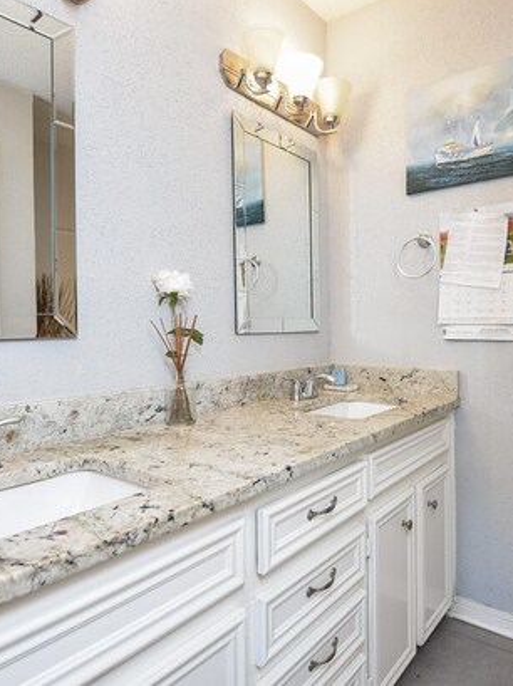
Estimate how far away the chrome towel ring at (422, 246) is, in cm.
194.0
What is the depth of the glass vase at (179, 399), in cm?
137.3
